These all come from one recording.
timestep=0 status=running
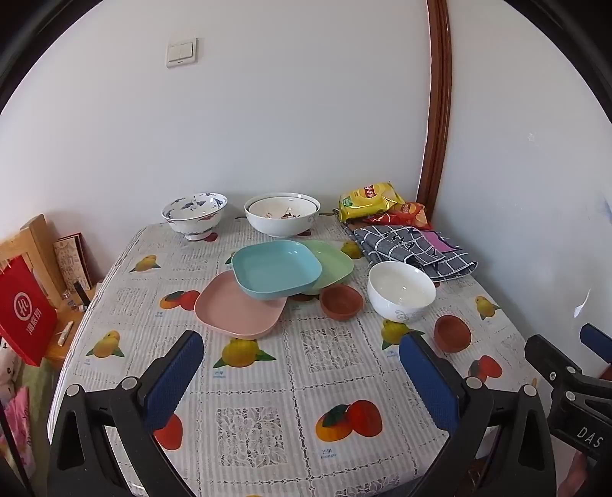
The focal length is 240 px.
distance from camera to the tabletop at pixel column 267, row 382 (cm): 27.8
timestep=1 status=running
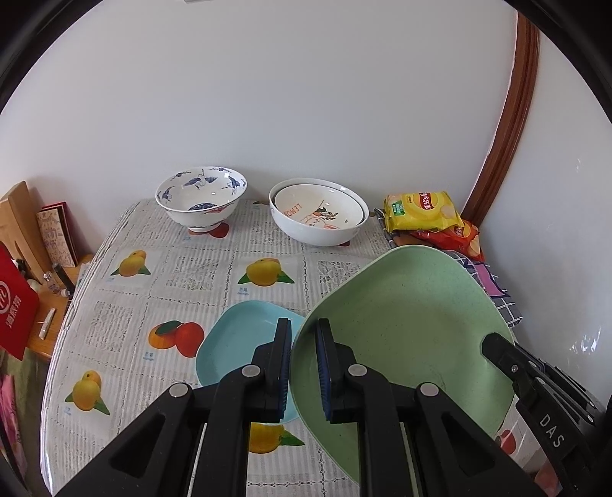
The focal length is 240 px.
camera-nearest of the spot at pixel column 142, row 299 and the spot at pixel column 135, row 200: spot at pixel column 142, row 299
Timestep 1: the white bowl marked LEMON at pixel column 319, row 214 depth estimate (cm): 50.5
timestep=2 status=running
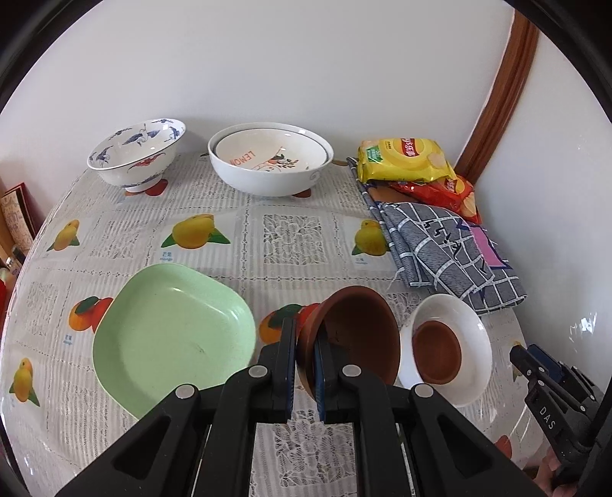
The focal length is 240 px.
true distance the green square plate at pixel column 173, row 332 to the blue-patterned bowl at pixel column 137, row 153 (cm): 36.4
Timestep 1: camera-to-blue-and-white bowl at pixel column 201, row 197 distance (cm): 46.9
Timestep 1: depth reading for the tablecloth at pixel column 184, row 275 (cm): 34.9
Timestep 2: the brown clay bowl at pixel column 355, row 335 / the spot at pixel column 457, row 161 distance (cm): 64.9
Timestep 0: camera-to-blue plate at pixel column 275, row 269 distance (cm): 42.1
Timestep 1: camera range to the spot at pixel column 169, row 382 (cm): 23.2
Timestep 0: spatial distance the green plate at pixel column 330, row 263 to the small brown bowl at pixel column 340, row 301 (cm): 11.0
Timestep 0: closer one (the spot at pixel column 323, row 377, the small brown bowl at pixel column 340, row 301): spot at pixel column 323, row 377
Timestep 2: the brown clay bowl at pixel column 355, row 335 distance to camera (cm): 13.8
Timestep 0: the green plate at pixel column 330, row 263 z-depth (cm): 48.1
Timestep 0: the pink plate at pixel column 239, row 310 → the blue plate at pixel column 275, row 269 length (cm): 9.9
